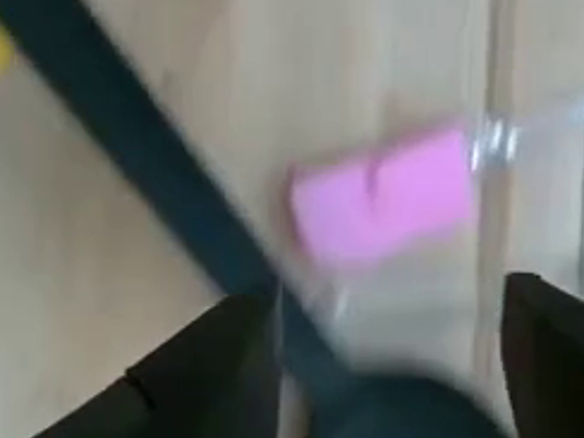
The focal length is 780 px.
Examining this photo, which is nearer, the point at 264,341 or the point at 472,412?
the point at 264,341

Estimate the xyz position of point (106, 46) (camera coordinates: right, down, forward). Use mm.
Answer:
(-49, -46, 211)

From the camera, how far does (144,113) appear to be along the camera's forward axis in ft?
0.71

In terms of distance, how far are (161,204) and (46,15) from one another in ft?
0.19

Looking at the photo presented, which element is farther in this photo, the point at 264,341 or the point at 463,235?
the point at 463,235

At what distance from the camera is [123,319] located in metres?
0.22

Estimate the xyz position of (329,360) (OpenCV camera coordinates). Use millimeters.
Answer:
(12, 43, 243)

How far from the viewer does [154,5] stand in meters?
0.22

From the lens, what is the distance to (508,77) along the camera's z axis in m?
0.26

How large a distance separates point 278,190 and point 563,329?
156 mm

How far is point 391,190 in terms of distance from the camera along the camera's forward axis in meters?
0.24

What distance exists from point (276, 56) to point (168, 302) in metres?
0.08

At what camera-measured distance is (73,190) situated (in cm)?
21.4

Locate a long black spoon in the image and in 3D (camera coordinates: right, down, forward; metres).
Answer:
(53, 44), at (-0.062, -0.046, 0.206)

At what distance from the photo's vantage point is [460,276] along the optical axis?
0.853 feet

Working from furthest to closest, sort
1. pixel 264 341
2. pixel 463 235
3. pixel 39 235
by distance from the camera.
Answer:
pixel 463 235 > pixel 39 235 > pixel 264 341

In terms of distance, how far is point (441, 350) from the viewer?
0.26 m

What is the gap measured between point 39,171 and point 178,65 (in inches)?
1.87
